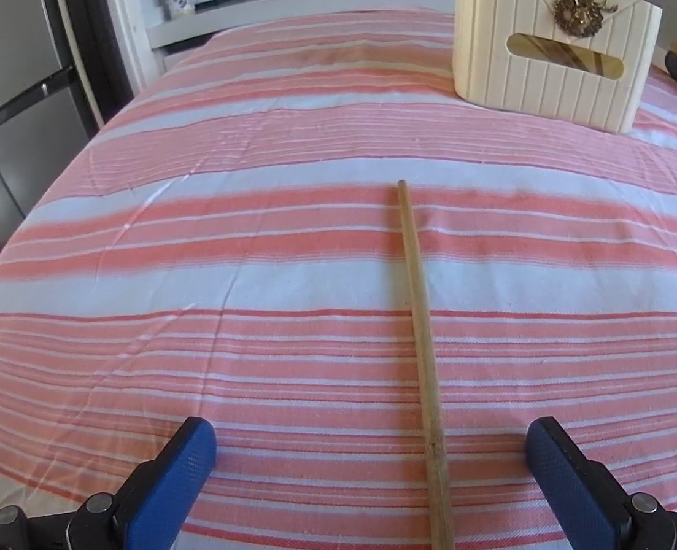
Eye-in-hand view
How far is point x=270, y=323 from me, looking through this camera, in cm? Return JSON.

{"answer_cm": 13.8}

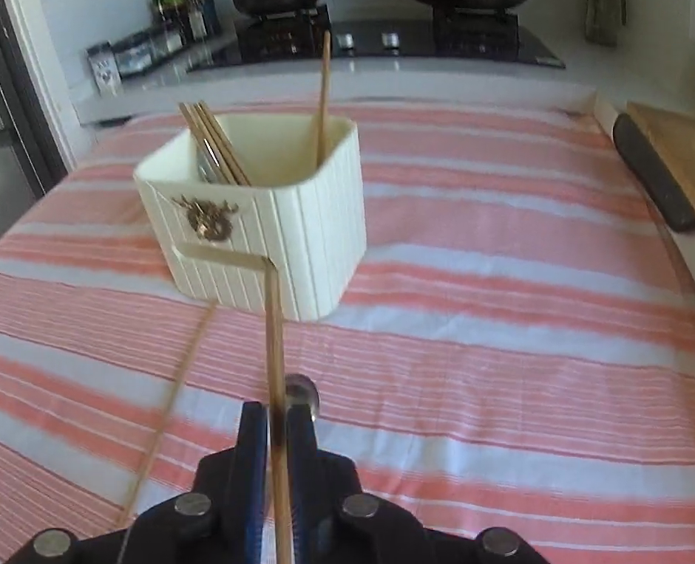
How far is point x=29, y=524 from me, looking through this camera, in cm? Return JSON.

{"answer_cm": 22.8}

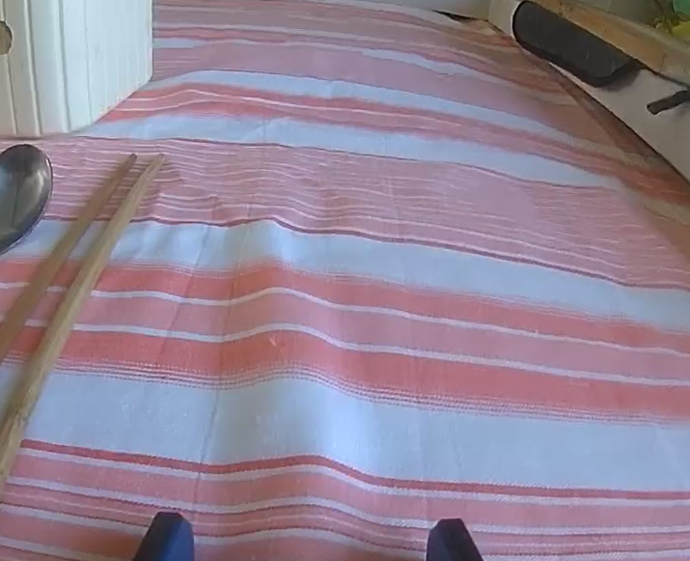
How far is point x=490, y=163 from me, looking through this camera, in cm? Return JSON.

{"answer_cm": 30.5}

